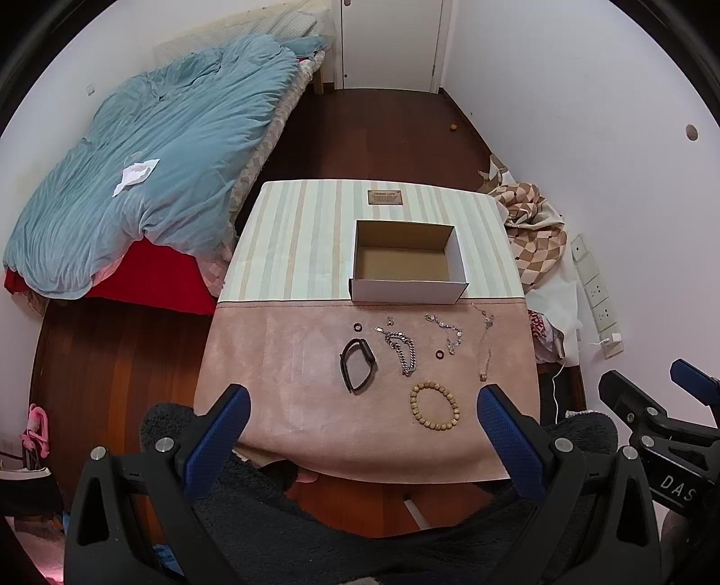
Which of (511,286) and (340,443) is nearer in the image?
(340,443)

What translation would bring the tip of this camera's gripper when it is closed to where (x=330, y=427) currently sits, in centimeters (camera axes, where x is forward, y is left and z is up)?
(23.7, 4.4, -14.0)

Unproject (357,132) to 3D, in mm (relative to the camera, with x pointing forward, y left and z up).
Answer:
(1489, 28, 1083)

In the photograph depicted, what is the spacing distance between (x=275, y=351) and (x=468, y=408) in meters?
0.31

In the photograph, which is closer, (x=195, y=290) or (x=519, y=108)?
(x=195, y=290)

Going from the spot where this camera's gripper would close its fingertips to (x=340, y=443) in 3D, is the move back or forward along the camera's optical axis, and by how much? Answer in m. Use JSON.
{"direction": "forward", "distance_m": 0.226}

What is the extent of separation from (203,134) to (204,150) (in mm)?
86

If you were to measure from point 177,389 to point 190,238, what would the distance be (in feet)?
2.05

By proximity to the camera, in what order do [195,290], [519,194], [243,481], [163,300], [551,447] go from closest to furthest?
[551,447] < [243,481] < [195,290] < [163,300] < [519,194]

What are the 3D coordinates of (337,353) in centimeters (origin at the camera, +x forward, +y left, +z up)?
(41.9, 3.8, -7.3)

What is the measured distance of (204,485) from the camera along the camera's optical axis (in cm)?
6.4

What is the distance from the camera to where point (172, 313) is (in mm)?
916

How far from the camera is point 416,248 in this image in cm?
50.4

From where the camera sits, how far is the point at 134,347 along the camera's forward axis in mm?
844

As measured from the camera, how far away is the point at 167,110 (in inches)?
29.56

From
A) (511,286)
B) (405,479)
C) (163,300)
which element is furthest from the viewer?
(163,300)

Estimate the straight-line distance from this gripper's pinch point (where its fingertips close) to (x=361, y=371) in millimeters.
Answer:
283

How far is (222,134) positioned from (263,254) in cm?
35.0

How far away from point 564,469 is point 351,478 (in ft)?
1.29

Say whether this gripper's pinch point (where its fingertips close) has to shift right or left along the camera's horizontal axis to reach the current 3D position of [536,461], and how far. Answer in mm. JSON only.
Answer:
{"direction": "right", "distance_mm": 53}

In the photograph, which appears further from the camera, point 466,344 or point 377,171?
point 377,171

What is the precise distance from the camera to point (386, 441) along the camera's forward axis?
14.14 inches

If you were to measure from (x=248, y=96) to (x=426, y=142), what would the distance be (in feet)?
3.82

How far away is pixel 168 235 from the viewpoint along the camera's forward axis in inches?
17.29

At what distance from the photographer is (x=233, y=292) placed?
0.46 metres

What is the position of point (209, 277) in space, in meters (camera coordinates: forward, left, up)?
(0.591, 0.367, 0.067)

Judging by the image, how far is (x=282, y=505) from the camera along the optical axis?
29.6 centimetres
